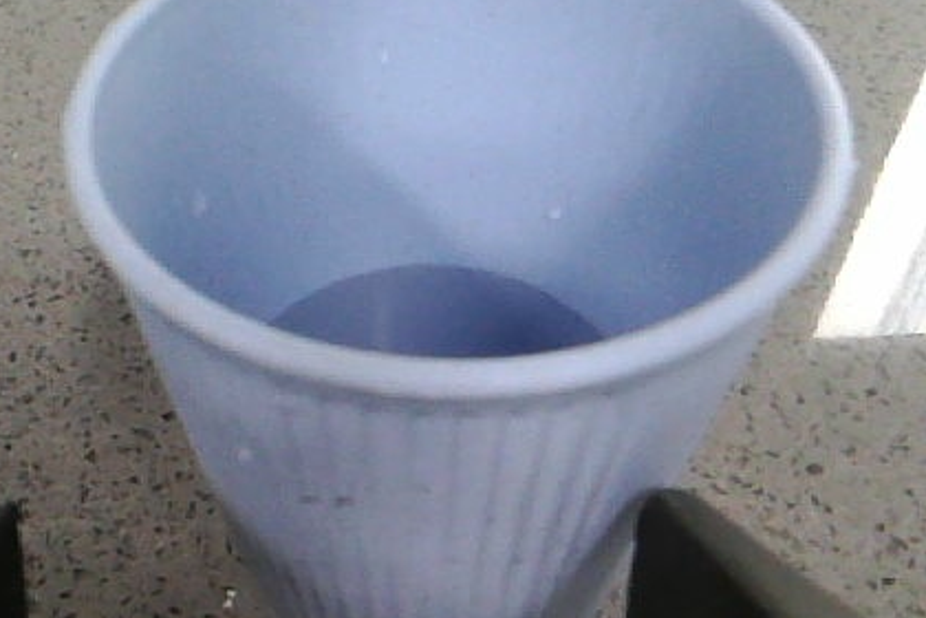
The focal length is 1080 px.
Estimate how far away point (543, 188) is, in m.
0.162
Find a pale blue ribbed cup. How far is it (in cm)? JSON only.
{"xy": [461, 219], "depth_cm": 17.4}
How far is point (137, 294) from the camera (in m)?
0.100
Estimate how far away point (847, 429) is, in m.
0.209
